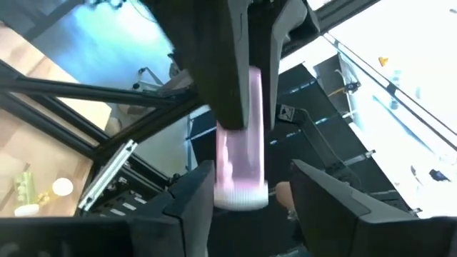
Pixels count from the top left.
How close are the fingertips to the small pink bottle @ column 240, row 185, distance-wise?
approx 12 mm
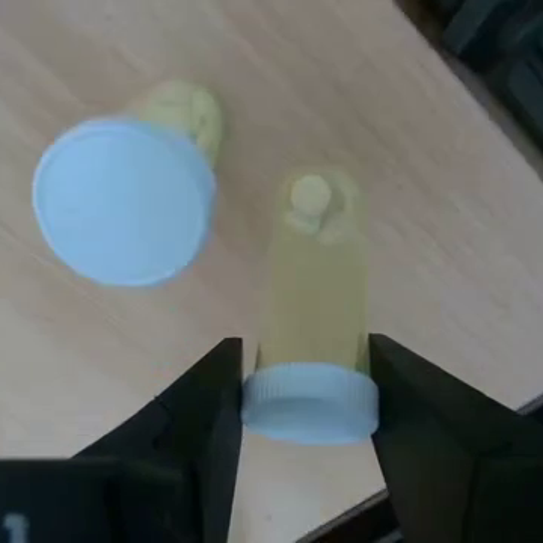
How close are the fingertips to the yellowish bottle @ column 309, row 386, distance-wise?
approx 24 mm
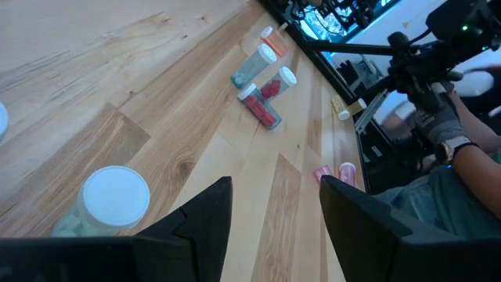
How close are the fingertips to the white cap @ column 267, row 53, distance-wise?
approx 234 mm
